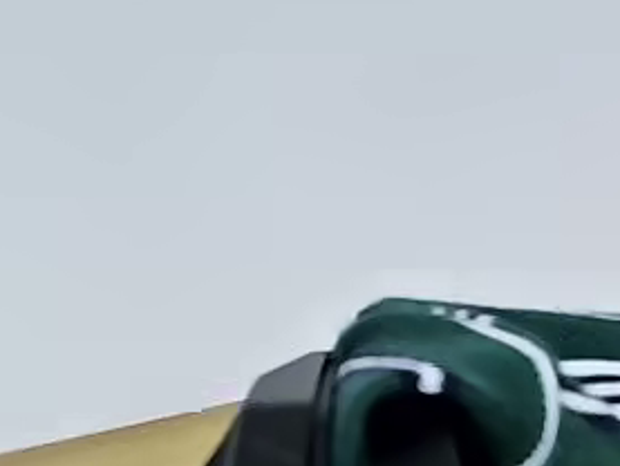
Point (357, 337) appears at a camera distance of 8.2 cm.
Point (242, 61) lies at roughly 59.8 cm from the camera.
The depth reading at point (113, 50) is 58.0 cm.
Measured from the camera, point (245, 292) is 65.2 cm away.
